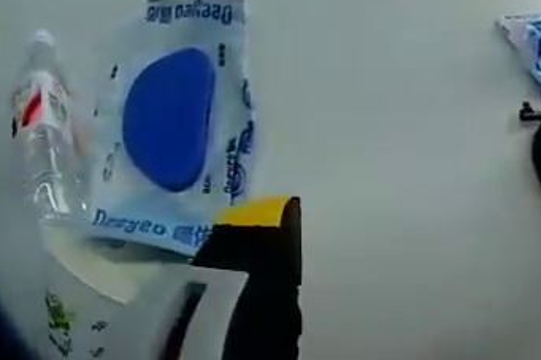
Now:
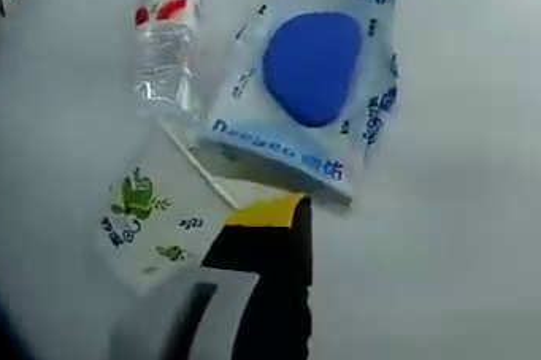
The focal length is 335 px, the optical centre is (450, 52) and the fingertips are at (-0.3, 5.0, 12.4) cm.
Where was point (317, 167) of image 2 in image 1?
[189, 237]
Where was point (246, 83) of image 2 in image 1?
[113, 161]
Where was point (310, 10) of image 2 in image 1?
[158, 56]
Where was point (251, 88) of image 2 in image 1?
[119, 165]
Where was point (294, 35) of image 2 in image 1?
[146, 91]
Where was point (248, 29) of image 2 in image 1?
[103, 101]
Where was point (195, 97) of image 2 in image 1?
[70, 195]
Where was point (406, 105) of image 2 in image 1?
[267, 140]
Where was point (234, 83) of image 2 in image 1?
[102, 166]
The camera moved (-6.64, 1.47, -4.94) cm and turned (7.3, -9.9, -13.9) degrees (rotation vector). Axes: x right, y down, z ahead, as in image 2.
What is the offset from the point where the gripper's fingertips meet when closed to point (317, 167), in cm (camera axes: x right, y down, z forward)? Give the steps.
Same point in image 1: (189, 237)
Lens distortion: too large to triangulate
Depth by eye ~ 18.4 cm
Right of the camera ~ -8.1 cm
Down from the camera ~ 7.0 cm
From the fingertips = (right, down, depth) - fingertips = (-8.1, 7.0, 18.4) - (-0.3, 5.0, 12.4) = (-7.8, 2.0, 6.0) cm
Between the fingers? no
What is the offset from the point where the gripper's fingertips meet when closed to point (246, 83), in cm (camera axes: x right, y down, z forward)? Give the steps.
Same point in image 1: (113, 161)
Lens distortion: too large to triangulate
Depth by eye ~ 20.3 cm
Right of the camera ~ -14.3 cm
Down from the camera ~ 2.2 cm
From the fingertips = (right, down, depth) - fingertips = (-14.3, 2.2, 20.3) - (-0.3, 5.0, 12.4) = (-14.0, -2.8, 7.9) cm
Between the fingers? no
